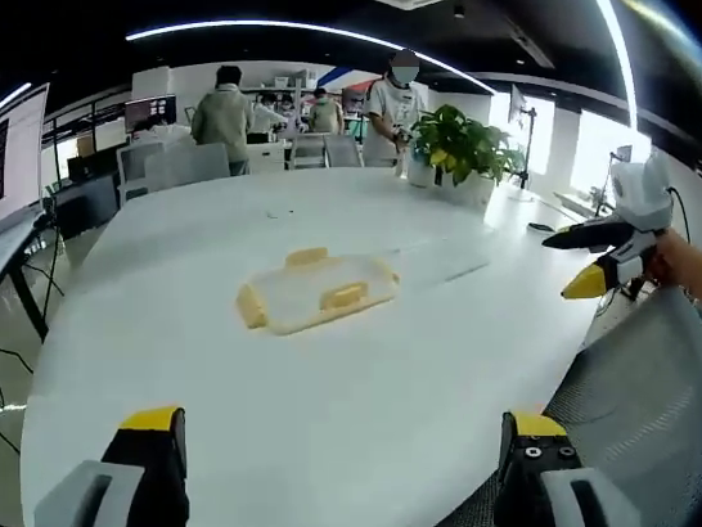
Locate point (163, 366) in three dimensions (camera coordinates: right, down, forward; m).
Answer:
(-0.183, 0.097, 0.205)

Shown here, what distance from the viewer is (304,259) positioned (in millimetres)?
357

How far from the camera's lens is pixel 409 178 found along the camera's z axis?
104.9 centimetres

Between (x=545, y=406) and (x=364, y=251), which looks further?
(x=364, y=251)

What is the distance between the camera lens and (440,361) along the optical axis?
24.4cm

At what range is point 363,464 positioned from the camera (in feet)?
0.497

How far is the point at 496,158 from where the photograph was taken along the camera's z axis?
2.458 ft

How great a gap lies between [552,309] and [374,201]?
53.7cm

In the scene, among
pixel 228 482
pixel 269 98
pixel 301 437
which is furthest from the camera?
pixel 269 98

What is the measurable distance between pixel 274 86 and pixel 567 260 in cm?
545.2

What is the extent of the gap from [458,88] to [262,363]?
6429mm

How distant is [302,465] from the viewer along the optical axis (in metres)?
0.147

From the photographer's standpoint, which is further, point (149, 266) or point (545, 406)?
point (149, 266)

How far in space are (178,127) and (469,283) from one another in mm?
3006

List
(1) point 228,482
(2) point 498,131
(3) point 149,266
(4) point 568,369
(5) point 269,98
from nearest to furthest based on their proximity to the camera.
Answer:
1. (1) point 228,482
2. (4) point 568,369
3. (3) point 149,266
4. (2) point 498,131
5. (5) point 269,98

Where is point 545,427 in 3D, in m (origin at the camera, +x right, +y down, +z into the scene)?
(0.078, 0.062, 0.072)

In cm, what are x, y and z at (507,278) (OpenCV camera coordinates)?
(26.6, 2.0, 41.0)

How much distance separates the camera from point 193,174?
1203 mm

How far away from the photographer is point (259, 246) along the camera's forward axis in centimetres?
44.5

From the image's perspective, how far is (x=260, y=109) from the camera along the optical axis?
12.678 feet

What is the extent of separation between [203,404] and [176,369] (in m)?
0.053

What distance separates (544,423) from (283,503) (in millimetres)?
159

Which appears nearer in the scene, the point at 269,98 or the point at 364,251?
the point at 364,251
